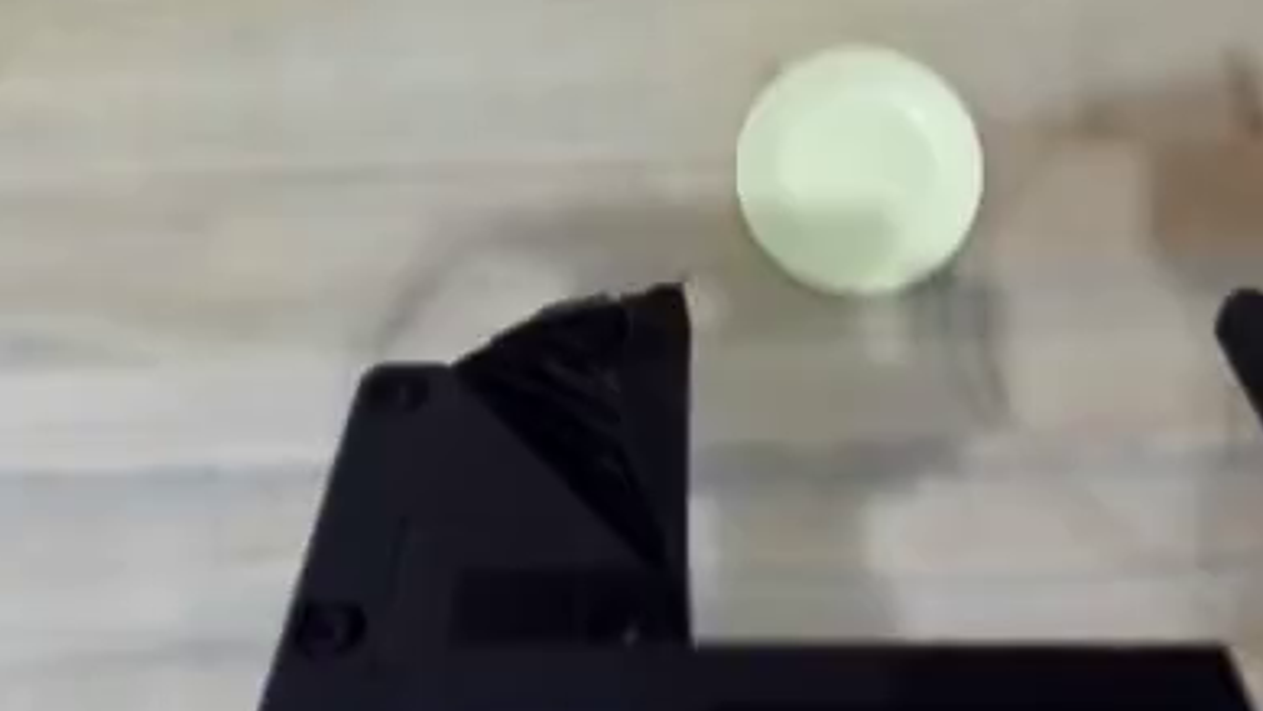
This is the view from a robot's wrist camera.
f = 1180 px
What's the grasp width for the plate at (858, 167)? Answer in centimetres.
~11.6 cm
